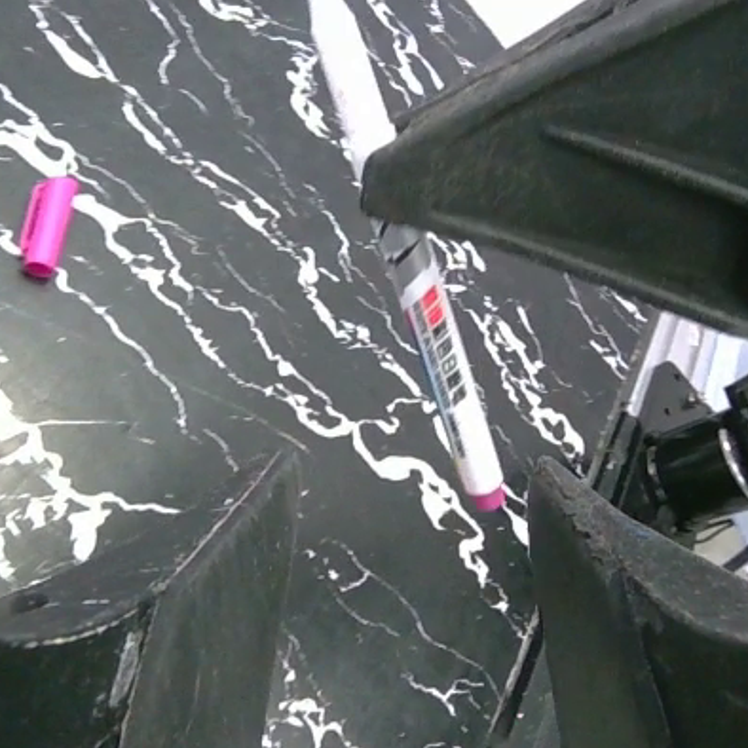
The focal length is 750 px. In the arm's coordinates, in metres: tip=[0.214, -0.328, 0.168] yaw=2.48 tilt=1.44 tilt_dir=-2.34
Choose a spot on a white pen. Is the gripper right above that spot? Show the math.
White pen: pixel (348, 73)
Where the gripper would land: (128, 614)
Gap right in the image ≈ -0.040 m (measured in the arm's xy plane; from this camera angle, the point appears right of the landing spot)
Gap up in the image ≈ 0.059 m
Image right, in the arm's axes = (cos(yaw), sin(yaw)) = (cos(2.48), sin(2.48)) = (-0.789, 0.614)
Image up, in the arm's axes = (-sin(yaw), cos(yaw)) = (-0.614, -0.789)
Move = gap right · image right + gap up · image up = -0.040 · (-0.789, 0.614) + 0.059 · (-0.614, -0.789) = (-0.005, -0.071) m
New position = tip + move = (0.214, -0.328) + (-0.005, -0.071) = (0.209, -0.399) m
Distance to move = √((-0.005)² + (-0.071)²) = 0.071 m
Lined up (within 0.02 m)? 0.071 ≥ 0.02, so no
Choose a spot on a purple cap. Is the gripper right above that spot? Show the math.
Purple cap: pixel (48, 213)
Where the gripper would land: (128, 614)
Gap right in the image ≈ -0.064 m
Gap up in the image ≈ 0.138 m
Image right, in the arm's axes = (cos(yaw), sin(yaw)) = (cos(2.48), sin(2.48)) = (-0.789, 0.614)
Image up, in the arm's axes = (-sin(yaw), cos(yaw)) = (-0.614, -0.789)
Move = gap right · image right + gap up · image up = -0.064 · (-0.789, 0.614) + 0.138 · (-0.614, -0.789) = (-0.034, -0.148) m
New position = tip + move = (0.214, -0.328) + (-0.034, -0.148) = (0.180, -0.476) m
Distance to move = √((-0.034)² + (-0.148)²) = 0.152 m
Lined up (within 0.02 m)? 0.152 ≥ 0.02, so no
